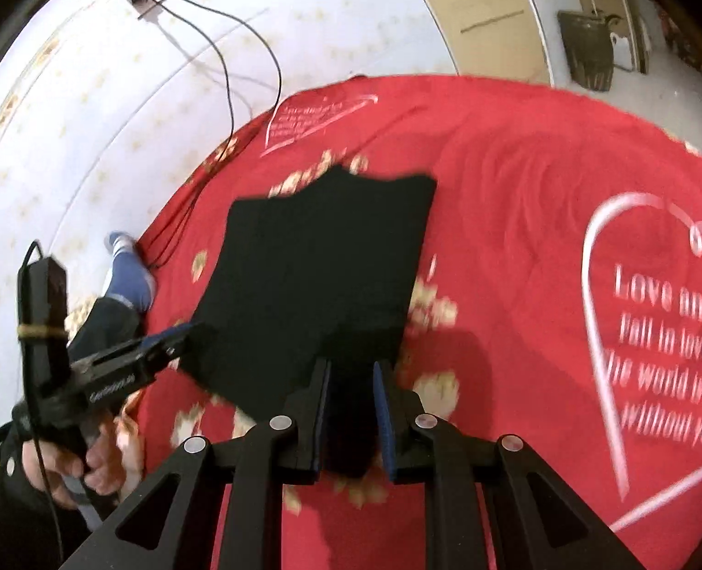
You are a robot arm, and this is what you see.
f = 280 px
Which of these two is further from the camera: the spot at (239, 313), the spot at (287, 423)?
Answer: spot at (239, 313)
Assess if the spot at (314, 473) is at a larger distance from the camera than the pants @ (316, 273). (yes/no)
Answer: no
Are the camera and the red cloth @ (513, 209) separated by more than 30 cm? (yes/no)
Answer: no
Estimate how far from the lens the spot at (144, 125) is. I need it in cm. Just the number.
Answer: 37.6
